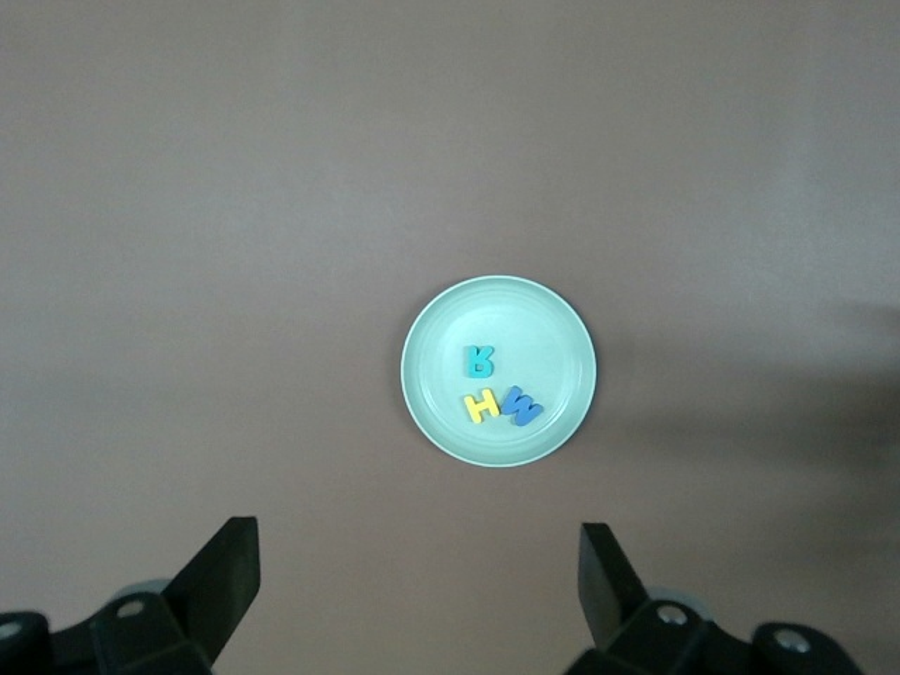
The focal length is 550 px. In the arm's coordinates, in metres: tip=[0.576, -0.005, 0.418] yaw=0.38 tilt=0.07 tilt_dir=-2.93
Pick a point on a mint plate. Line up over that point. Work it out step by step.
Mint plate: at (550, 343)
Spot straight below the gripper: (474, 372)
Gap right in the picture ≈ 0.080 m
Gap up in the picture ≈ 0.030 m
Picture right, in the arm's axes = (cos(yaw), sin(yaw)) = (cos(0.38), sin(0.38)) = (0.929, 0.371)
Picture up, in the arm's axes = (-sin(yaw), cos(yaw)) = (-0.371, 0.929)
Move = gap right × picture right + gap up × picture up = 0.080 × (0.929, 0.371) + 0.030 × (-0.371, 0.929) = (0.063, 0.058) m
New position = tip + move = (0.576, -0.005) + (0.063, 0.058) = (0.639, 0.053) m
Length of the move = √(0.063² + 0.058²) = 0.086 m
Lined up already (within 0.02 m)? 0.086 ≥ 0.02, so no
